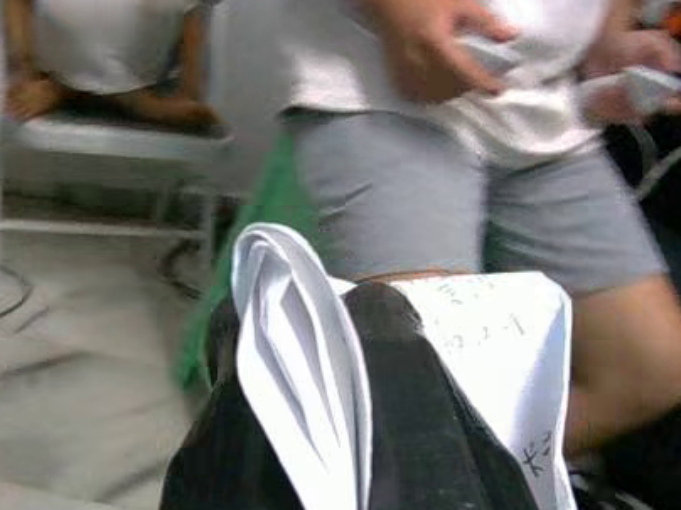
is the spot at (585, 128) further away than 80 inches from cam
Return a boolean.

false

Depth-wise, which is further back, the spot at (66, 4) or the spot at (474, 332)? Reply in plain English.

Of the spot at (66, 4) and the spot at (474, 332), the one with the larger depth is the spot at (66, 4).

Which one is more distant from the lens: the spot at (521, 228) or the spot at (423, 246)? Reply in plain English.

Out of the spot at (521, 228) and the spot at (423, 246), the one further from the camera is the spot at (521, 228).

Relative to the camera, is the spot at (162, 36) farther off than the spot at (287, 377)? Return a boolean.

true

what's the real distance the spot at (585, 128) to the spot at (287, 377)
I need it in inches. Roughly is fine. Reply in plain English.

The spot at (287, 377) lies at a distance from the spot at (585, 128) of about 32 inches.

Estimate the true distance between the spot at (423, 246) and the spot at (162, 36). I need it in inches. Roughly is fine. Reply in plain English.

The spot at (162, 36) lies at a distance from the spot at (423, 246) of about 25 inches.

